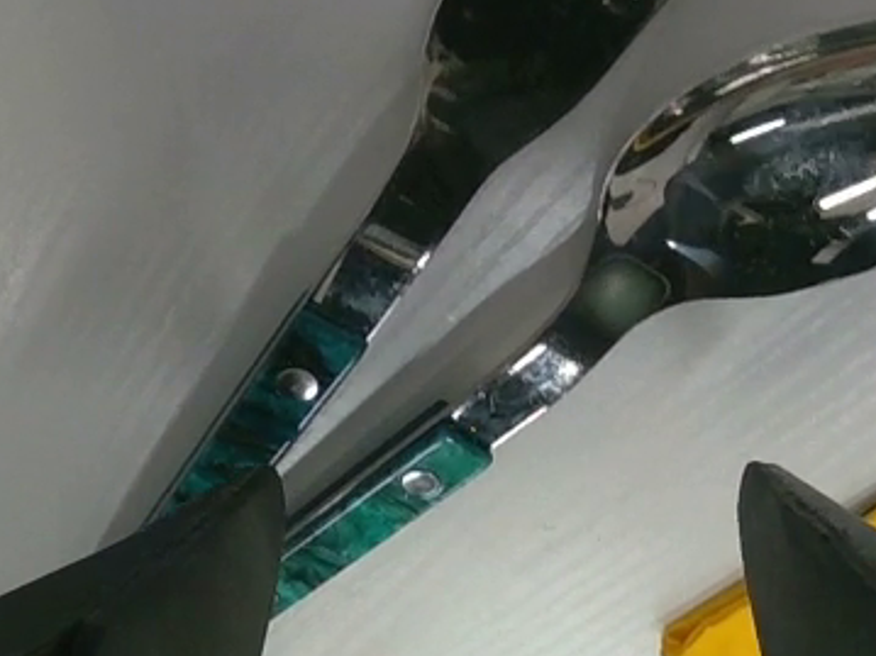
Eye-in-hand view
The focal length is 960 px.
Question: Is the spoon at (855, 140)'s pixel column index in the image higher than the fork at (540, 13)'s?
a. no
b. yes
Answer: b. yes

Question: If the spoon at (855, 140) slid a bit leftward in the camera's view, would the room between it and the gripper become smaller or larger?
a. smaller
b. larger
Answer: a. smaller

